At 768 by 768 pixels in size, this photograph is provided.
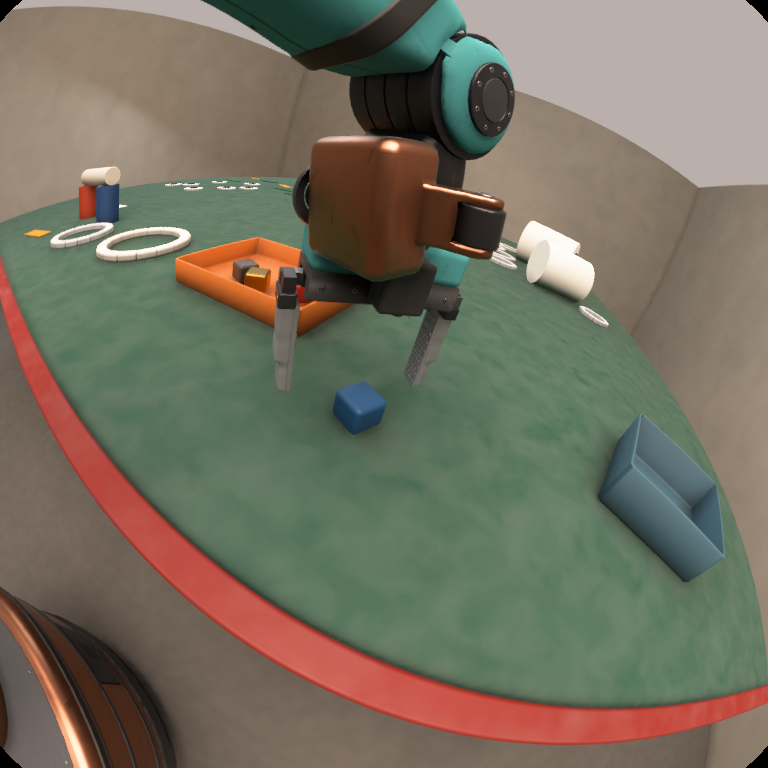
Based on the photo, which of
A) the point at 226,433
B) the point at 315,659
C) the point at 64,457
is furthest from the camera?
the point at 64,457

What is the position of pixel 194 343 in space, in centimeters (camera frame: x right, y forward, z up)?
(-21.2, 31.2, 4.5)

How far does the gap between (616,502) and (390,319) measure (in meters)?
0.39

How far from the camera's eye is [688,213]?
2.17 m

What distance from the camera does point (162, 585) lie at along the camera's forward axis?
61.3 cm

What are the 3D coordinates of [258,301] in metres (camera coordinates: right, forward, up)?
(-0.154, 0.361, 0.101)

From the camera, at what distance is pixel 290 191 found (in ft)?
5.20

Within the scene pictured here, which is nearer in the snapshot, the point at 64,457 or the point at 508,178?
the point at 64,457

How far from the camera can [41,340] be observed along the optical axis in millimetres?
230

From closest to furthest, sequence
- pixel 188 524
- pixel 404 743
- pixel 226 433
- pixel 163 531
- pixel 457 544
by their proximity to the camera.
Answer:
pixel 163 531 < pixel 188 524 < pixel 457 544 < pixel 226 433 < pixel 404 743

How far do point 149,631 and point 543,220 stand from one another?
4.47 metres

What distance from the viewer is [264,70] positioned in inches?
98.24

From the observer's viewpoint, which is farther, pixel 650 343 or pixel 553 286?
pixel 650 343

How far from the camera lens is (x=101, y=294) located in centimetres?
33.7

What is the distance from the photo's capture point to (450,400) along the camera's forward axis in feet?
1.15

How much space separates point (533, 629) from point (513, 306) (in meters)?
0.71

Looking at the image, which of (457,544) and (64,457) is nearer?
(457,544)

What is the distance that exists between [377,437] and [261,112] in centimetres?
490.6

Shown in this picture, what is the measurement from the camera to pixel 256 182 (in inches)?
71.95

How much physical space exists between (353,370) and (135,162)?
12.330ft

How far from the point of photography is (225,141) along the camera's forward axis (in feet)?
9.32

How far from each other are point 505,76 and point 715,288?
341.5 centimetres

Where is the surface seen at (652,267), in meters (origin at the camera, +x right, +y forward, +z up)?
(3.297, 2.738, 1.431)
